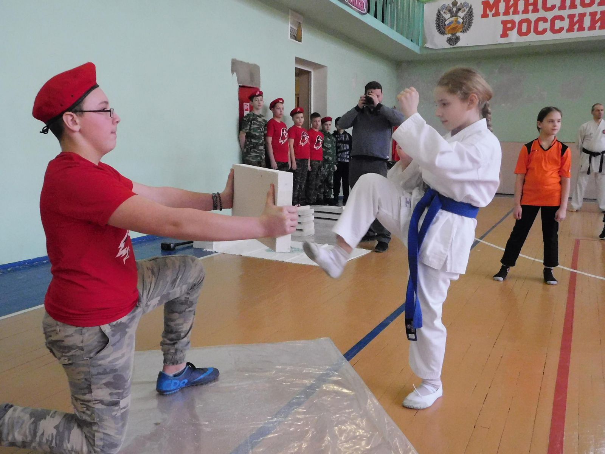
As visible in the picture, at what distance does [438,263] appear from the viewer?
5.79 feet

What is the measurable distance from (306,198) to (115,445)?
638 centimetres

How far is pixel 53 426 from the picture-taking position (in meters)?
1.39

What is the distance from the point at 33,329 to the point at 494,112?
1054cm

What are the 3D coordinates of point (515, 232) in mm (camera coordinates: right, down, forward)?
(1727, 48, 3775)

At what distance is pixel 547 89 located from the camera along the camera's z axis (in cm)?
1021

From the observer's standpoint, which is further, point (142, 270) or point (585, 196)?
point (585, 196)

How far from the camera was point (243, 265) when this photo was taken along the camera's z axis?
13.0ft

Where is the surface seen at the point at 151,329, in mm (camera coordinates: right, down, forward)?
(-855, 579, 2633)

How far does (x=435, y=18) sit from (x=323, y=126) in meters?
4.29

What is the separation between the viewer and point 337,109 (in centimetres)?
884

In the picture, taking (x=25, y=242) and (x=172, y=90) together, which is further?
(x=172, y=90)

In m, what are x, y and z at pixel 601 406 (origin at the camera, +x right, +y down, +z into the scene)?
(1.23, 0.73, 1.90)

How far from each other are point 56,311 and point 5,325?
1575 mm

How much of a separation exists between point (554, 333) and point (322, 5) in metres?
5.82

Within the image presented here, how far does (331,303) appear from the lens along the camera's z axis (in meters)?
3.06

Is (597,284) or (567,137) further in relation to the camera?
(567,137)

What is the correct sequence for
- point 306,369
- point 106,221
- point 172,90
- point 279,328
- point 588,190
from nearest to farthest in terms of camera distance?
point 106,221 → point 306,369 → point 279,328 → point 172,90 → point 588,190

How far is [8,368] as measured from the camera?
2.15 m

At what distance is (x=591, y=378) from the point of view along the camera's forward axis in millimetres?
2145

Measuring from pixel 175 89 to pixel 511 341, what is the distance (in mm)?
4183

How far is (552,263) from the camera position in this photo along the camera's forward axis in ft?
12.0

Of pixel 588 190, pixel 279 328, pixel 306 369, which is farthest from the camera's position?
pixel 588 190
